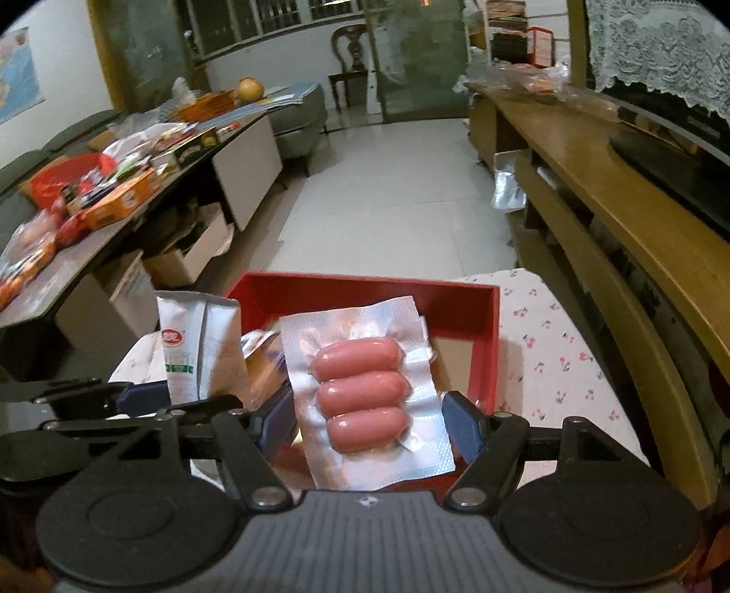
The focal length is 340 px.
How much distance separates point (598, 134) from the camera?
513 millimetres

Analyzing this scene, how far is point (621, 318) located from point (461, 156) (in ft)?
4.80

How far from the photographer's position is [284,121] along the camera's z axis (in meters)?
1.34

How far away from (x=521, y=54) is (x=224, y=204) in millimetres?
1235

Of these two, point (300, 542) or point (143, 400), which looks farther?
point (143, 400)

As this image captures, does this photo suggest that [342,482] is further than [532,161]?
No

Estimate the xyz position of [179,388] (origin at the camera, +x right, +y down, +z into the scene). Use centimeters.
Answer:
(-11.4, 4.3, 18.1)

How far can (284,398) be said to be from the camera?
0.12 meters

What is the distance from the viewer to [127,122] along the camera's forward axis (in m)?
1.36

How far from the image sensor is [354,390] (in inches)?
5.54

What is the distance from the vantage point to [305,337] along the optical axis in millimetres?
157

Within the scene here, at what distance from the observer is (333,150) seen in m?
1.90

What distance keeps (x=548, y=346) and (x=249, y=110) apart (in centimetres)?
156.7

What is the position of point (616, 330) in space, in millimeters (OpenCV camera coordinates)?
(296, 16, 328)

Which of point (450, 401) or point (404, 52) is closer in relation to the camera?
point (450, 401)

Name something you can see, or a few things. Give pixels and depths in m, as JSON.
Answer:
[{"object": "pouch", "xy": [191, 347], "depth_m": 0.177}, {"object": "red box", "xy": [461, 301], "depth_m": 0.328}, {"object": "flowered cloth", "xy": [561, 356], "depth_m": 0.320}]

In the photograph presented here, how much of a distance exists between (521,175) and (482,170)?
84.2 centimetres

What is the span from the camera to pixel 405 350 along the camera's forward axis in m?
0.16
